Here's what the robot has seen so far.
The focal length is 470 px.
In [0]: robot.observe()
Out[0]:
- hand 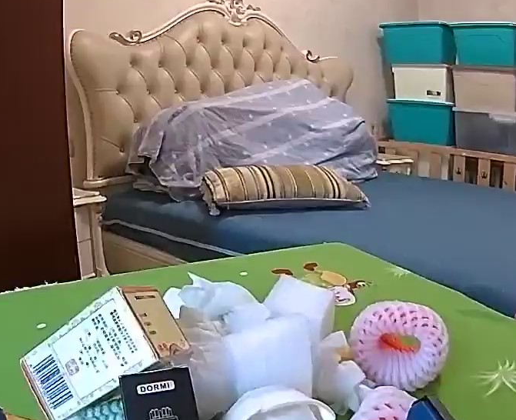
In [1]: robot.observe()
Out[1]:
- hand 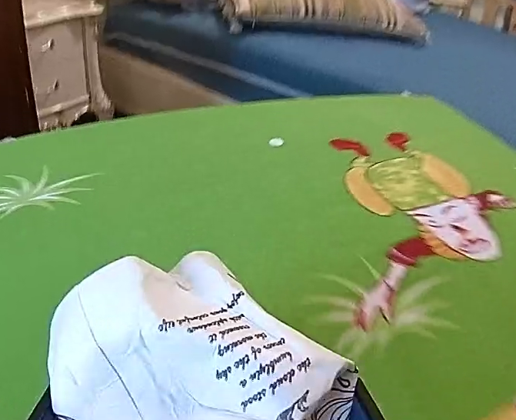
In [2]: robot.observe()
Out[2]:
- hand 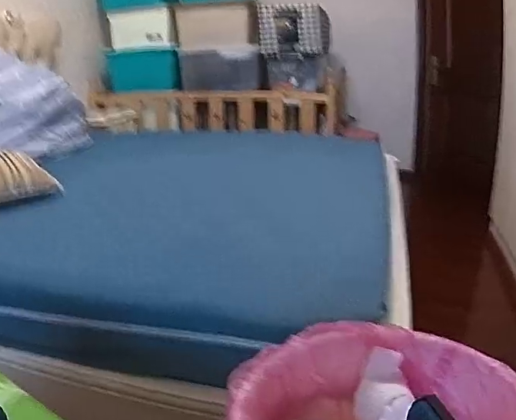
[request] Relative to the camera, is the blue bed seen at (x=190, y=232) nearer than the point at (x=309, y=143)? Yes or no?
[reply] Yes
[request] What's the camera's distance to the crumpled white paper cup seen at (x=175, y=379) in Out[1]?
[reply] Roughly 0.09m.
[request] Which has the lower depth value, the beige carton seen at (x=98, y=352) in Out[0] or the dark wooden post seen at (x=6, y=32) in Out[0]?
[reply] I'd say the beige carton.
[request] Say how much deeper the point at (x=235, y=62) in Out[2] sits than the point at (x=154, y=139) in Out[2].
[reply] By about 0.98m.
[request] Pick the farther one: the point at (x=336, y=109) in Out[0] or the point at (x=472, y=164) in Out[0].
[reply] The point at (x=472, y=164) in Out[0] is further away.
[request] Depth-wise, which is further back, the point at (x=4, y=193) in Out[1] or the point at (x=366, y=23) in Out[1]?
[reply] The point at (x=366, y=23) in Out[1], I'd say.
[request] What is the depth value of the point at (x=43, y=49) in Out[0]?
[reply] I'd say 0.82m.
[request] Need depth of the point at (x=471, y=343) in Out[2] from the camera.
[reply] I'd estimate 1.66m.
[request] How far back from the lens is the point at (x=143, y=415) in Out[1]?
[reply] It's roughly 0.09m from the lens.
